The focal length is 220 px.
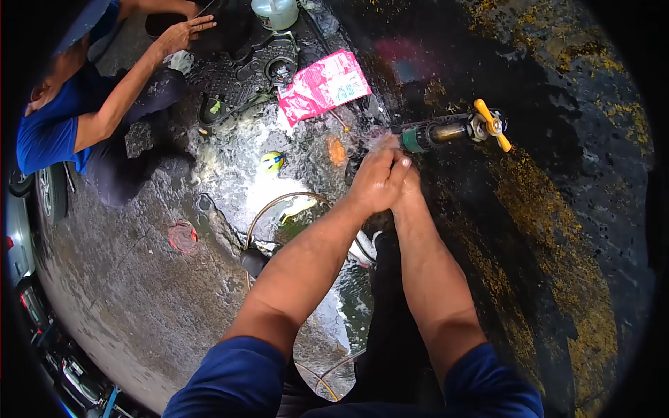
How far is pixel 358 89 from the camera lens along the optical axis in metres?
0.628

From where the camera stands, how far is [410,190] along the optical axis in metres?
0.365

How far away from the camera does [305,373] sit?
4.184ft

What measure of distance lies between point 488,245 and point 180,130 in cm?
115.8

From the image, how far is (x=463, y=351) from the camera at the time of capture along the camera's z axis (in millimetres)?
203

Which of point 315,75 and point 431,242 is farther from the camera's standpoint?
point 315,75

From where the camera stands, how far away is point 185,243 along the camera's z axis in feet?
2.759

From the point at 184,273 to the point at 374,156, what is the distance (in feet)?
3.599

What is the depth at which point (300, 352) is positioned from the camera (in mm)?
1160

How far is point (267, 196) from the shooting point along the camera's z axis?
822mm

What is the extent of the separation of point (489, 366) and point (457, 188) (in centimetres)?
45.0

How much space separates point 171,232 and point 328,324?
0.947 metres

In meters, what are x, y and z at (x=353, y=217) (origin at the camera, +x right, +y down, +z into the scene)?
(0.027, -0.001, 0.324)

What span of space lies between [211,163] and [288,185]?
340mm

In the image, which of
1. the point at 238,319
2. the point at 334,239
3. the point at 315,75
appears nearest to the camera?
the point at 238,319

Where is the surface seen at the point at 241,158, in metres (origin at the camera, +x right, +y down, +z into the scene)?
(-0.369, -0.234, 0.755)

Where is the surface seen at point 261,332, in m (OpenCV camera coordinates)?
(-0.084, 0.129, 0.207)

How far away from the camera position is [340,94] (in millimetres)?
645

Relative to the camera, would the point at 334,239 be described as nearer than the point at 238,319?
No

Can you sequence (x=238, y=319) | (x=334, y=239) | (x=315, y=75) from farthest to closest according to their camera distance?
(x=315, y=75)
(x=334, y=239)
(x=238, y=319)

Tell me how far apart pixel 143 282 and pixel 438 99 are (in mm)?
1660

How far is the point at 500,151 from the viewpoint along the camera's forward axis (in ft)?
0.921
